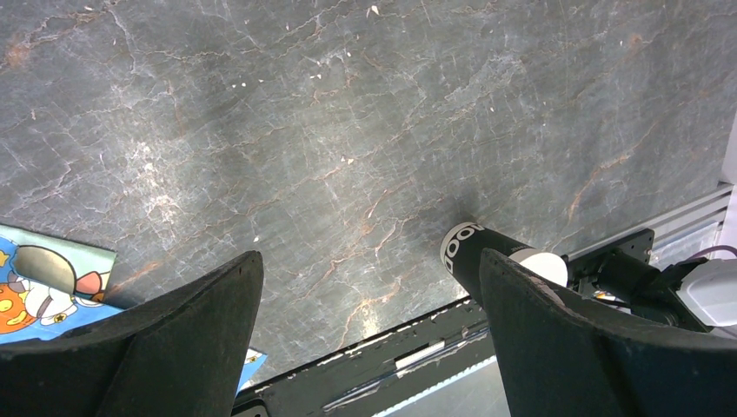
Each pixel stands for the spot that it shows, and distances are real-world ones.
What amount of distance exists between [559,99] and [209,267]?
1.338 ft

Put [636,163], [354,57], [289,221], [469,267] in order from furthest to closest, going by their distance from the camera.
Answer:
1. [636,163]
2. [469,267]
3. [289,221]
4. [354,57]

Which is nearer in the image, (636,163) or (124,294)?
(124,294)

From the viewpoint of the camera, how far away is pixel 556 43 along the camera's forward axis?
0.40m

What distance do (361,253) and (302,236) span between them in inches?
2.63

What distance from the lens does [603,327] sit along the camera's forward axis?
0.07m

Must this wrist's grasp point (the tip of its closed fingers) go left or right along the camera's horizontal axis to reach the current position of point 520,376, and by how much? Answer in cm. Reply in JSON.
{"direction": "right", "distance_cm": 4.4}

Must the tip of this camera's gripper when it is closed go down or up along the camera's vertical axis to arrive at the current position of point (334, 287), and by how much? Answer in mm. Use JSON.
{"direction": "down", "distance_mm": 62}

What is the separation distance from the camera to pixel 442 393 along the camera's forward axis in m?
0.51

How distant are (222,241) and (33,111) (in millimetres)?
155

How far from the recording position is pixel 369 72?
0.33 metres

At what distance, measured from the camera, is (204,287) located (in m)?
0.10

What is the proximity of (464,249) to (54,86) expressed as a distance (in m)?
0.36

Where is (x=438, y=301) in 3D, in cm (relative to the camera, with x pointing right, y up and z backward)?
(7.7, -11.1, -45.6)

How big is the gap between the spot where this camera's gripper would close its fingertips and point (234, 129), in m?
0.20

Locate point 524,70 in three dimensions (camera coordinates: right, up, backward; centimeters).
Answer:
(15.7, 14.6, -39.2)

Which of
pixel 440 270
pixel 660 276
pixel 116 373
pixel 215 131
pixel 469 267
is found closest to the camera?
pixel 116 373

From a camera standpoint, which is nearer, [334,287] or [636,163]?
[334,287]

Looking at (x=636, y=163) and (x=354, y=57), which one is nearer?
(x=354, y=57)

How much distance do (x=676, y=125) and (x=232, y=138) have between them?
1.941ft

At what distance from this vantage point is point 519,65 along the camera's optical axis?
1.271ft

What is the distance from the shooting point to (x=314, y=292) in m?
0.38

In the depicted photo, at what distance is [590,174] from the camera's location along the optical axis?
490mm

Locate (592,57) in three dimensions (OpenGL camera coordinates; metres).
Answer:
(0.248, 0.173, -0.424)

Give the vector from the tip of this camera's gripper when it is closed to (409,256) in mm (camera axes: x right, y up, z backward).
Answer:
(41, -33, -266)

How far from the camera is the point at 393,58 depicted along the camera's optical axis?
13.07 inches

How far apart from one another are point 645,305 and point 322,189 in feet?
1.43
